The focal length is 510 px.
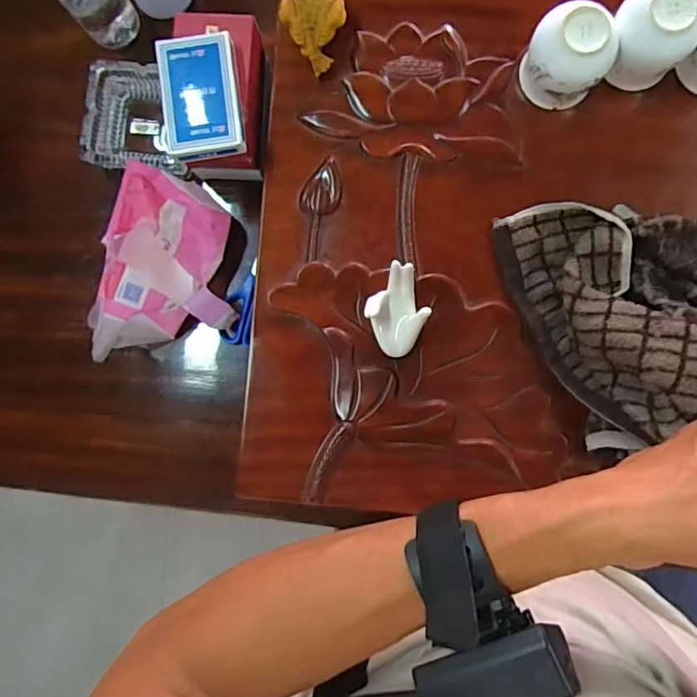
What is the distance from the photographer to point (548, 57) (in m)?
0.41

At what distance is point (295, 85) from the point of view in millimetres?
484

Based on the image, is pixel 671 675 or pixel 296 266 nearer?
pixel 671 675

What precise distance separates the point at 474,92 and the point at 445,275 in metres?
0.17

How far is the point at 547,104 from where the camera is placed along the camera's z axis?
0.46 metres

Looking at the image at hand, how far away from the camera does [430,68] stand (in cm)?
46.7

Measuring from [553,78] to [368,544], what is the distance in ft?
1.27

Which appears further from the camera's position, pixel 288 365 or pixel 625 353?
pixel 288 365

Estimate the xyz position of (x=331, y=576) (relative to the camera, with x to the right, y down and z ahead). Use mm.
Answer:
(-8, 109, 248)

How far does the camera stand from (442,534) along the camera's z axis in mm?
241

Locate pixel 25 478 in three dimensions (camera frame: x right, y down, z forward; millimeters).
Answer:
(-341, 137, 553)

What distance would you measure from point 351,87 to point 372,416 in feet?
1.01

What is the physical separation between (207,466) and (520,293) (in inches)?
14.15

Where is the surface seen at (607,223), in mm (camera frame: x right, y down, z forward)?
(221, -107, 432)

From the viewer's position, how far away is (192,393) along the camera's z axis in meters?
0.55

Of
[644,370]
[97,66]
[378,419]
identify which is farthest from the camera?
[97,66]

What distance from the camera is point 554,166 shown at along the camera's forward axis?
1.525 feet

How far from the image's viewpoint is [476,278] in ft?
1.53

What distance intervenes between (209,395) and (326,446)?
0.16 metres

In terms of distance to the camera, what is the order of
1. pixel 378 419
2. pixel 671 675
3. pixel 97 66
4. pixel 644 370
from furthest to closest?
pixel 97 66 > pixel 378 419 > pixel 644 370 > pixel 671 675

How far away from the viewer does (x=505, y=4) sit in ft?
1.50

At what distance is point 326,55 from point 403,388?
1.022 feet

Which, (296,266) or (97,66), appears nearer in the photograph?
(296,266)
